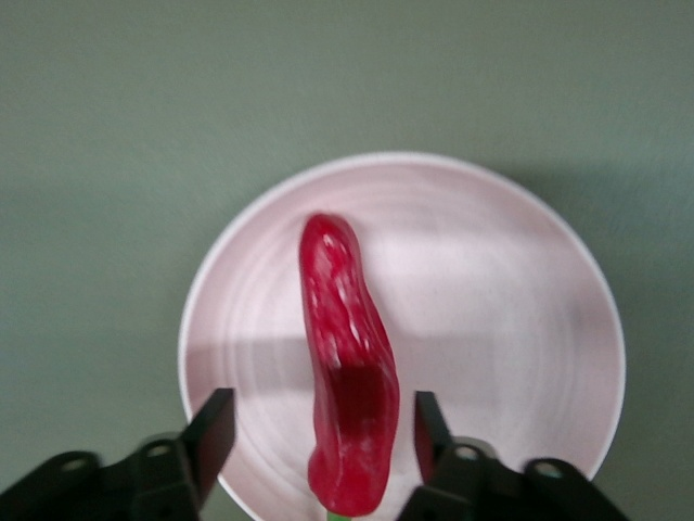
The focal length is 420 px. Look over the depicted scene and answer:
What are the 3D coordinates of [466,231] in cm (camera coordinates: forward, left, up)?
(19.3, -5.3, 1.5)

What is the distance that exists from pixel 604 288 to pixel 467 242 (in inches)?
2.33

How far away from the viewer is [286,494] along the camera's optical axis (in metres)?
0.213

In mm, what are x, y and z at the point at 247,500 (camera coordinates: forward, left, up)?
(204, 50, -115)

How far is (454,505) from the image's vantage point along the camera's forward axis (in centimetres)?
8.6

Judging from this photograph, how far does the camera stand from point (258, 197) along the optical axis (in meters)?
0.207

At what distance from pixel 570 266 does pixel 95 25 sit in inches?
9.83

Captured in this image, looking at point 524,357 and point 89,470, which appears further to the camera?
point 524,357

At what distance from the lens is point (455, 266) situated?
198 mm

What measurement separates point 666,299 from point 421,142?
5.47 inches

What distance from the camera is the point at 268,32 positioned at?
19.6 cm

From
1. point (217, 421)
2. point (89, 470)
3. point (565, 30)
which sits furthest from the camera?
point (565, 30)

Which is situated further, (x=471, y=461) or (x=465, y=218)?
(x=465, y=218)

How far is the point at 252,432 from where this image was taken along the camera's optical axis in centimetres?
21.2

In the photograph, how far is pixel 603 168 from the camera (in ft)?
0.632

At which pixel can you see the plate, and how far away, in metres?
[488,326], 0.201 metres

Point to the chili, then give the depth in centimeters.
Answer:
[347,369], 17.5 centimeters

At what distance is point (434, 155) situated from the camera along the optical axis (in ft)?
0.647

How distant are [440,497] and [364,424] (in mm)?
93
